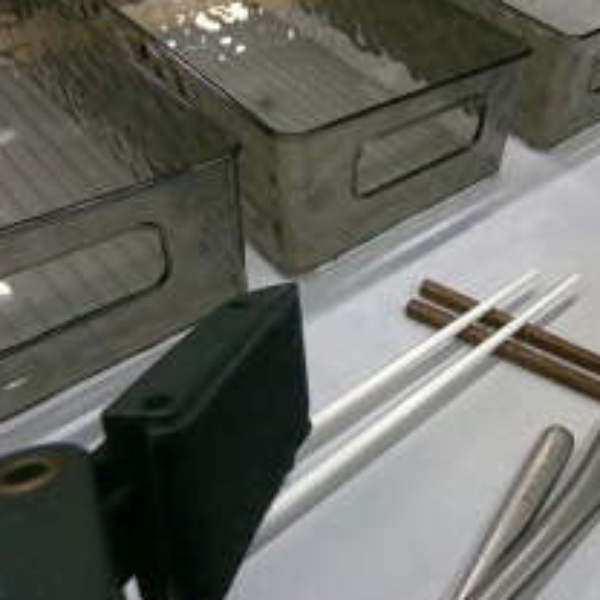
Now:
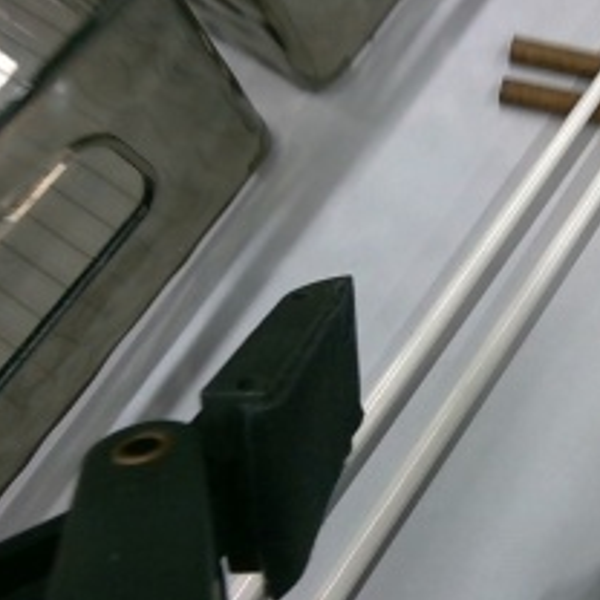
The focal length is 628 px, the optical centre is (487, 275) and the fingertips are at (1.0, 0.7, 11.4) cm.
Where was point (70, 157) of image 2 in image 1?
[128, 232]
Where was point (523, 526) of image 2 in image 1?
[327, 597]
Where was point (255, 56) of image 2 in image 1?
[256, 249]
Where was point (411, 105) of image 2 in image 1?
[346, 301]
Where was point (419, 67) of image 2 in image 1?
[360, 282]
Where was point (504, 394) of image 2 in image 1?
[346, 495]
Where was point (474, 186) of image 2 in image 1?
[370, 356]
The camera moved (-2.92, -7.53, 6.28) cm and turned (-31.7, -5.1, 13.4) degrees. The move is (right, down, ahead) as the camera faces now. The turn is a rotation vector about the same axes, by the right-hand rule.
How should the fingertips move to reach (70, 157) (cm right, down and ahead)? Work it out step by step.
Same point in image 1: (128, 232)
Lens distortion: small
With the camera's turn undone = (128, 232) rotated by (31.7, 5.1, -13.4) degrees = (102, -57)
Shift in y = -57 - 157 = -214 px
Pixels from centre = -57 - 275 = -332 px
Depth = (focal length * move down - pixels from centre * move ahead) / shift = (628 * (-7.53) - (-332) * 6.28) / (-214) = (-4728.84 - (-2084.96)) / (-214) = -2643.88 / (-214) = 12.4 cm
Right of the camera = (x - centre x) * depth / focal length = (70 - 487) * 12.4 / 628 = -8.2 cm
Down from the camera = (y - centre y) * depth / focal length = (157 - 275) * 12.4 / 628 = -2.3 cm
Offset = (right, down, depth) - fingertips = (-8.2, -2.3, 12.4) - (1.0, 0.7, 11.4) = (-9.2, -3.0, 1.0) cm
Would closing now pinch that exact spot? no
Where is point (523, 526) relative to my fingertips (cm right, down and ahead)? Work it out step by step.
Same point in image 1: (327, 597)
Lens distortion: small
With the camera's turn undone = (327, 597) rotated by (31.7, 5.1, -13.4) degrees = (432, 244)
Shift in y = 244 - 526 = -282 px
Pixels from centre = 244 - 275 = -31 px
Depth = (focal length * move down - pixels from centre * move ahead) / shift = (628 * (-7.53) - (-31) * 6.28) / (-282) = (-4728.84 - (-194.68)) / (-282) = -4534.16 / (-282) = 16.1 cm
Right of the camera = (x - centre x) * depth / focal length = (523 - 487) * 16.1 / 628 = 0.9 cm
Down from the camera = (y - centre y) * depth / focal length = (526 - 275) * 16.1 / 628 = 6.4 cm
Offset = (right, down, depth) - fingertips = (0.9, 6.4, 16.1) - (1.0, 0.7, 11.4) = (-0.1, 5.7, 4.7) cm
Would closing now pinch that exact spot? no
